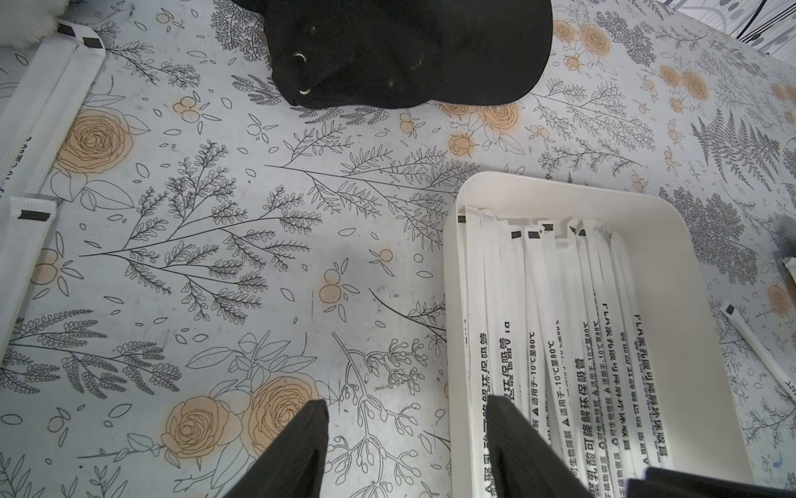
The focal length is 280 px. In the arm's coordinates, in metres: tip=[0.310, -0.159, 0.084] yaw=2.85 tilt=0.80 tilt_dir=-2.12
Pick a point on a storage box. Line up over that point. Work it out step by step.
Storage box: pixel (697, 410)
Spot straight below the gripper: (369, 381)
Error right in the picture ≈ 0.222 m
Error up in the picture ≈ -0.021 m
Picture right, in the arm's axes = (cos(yaw), sin(yaw)) = (cos(2.85), sin(2.85)) = (-0.958, 0.287)
Picture up, in the arm's axes = (-sin(yaw), cos(yaw)) = (-0.287, -0.958)
Move = error right · picture right + error up · picture up = 0.222 · (-0.958, 0.287) + (-0.021) · (-0.287, -0.958) = (-0.207, 0.084) m
New position = tip + move = (0.310, -0.159) + (-0.207, 0.084) = (0.103, -0.075) m
Distance to move = √((-0.207)² + 0.084²) = 0.223 m
Lined up to begin with (within 0.02 m)? 0.223 ≥ 0.02, so no
